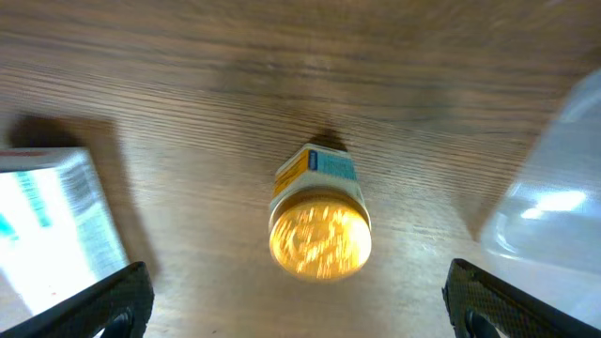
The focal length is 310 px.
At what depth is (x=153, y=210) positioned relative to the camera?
177 mm

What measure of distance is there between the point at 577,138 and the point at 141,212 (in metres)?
0.233

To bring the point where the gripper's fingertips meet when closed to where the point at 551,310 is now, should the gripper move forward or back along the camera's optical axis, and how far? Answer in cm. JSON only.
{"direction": "back", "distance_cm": 3.2}

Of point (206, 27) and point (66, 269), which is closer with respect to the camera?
point (206, 27)

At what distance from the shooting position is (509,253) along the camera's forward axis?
0.592 ft

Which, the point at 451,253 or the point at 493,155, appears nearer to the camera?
the point at 493,155

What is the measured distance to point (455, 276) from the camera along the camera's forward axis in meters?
0.090

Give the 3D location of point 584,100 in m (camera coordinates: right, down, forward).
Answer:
(0.129, -0.031, 0.138)

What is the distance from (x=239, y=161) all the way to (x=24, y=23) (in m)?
0.111

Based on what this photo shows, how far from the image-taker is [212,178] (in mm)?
165

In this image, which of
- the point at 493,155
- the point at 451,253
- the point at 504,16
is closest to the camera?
the point at 504,16

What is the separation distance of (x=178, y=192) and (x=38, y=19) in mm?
99

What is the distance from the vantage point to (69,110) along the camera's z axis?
0.494 ft

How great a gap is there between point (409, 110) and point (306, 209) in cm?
7.3

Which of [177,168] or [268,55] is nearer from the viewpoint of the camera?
[268,55]

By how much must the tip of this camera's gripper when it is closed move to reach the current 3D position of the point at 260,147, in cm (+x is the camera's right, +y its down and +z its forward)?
(-2.0, -4.5, 6.0)

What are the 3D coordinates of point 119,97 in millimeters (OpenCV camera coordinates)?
(-88, -35, 146)

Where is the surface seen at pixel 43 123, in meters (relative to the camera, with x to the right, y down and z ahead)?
(-0.132, -0.024, 0.154)

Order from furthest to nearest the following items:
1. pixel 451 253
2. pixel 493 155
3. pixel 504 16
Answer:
pixel 451 253 > pixel 493 155 > pixel 504 16

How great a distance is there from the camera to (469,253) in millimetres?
182

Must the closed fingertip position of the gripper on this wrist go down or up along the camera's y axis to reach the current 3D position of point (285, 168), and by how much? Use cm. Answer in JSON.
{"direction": "up", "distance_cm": 3.4}

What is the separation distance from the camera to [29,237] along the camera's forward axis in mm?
150

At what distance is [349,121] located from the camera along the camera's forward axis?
147 mm

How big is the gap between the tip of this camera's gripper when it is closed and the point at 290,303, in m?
0.128

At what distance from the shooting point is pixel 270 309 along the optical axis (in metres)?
0.212

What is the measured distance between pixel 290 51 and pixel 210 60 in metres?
0.036

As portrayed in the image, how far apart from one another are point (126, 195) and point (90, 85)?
0.203 feet
